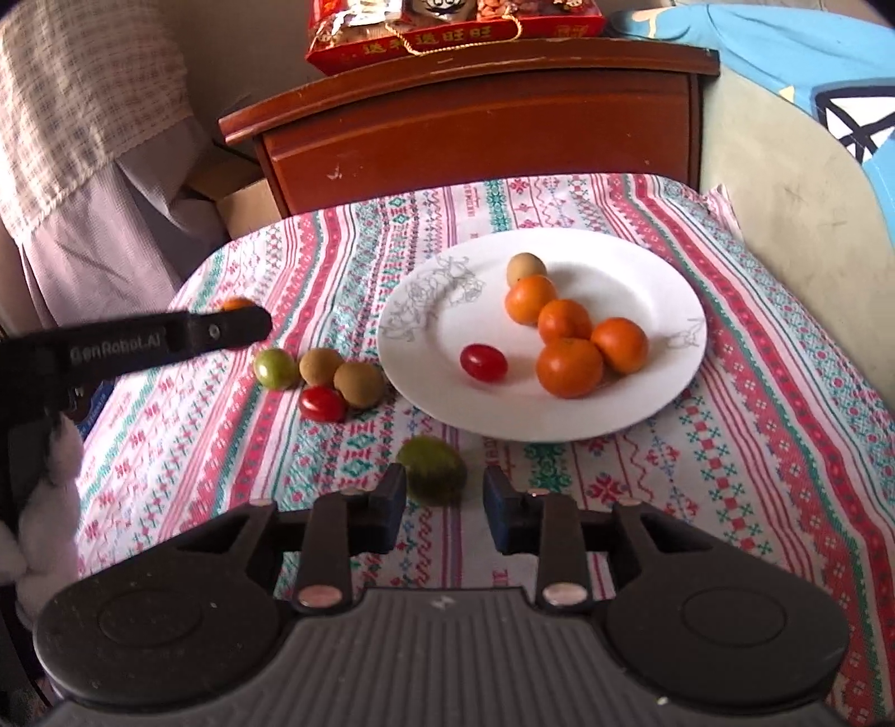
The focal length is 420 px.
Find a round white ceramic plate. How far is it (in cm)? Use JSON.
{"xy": [643, 269], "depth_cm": 26.0}
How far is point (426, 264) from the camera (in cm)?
30.7
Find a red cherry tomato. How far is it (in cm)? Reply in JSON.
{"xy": [484, 362], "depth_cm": 21.6}
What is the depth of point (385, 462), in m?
0.204
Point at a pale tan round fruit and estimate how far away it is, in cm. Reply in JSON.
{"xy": [524, 269], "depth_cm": 25.9}
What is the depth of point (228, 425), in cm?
24.5
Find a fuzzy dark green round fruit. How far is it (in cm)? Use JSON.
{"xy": [432, 470], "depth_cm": 14.9}
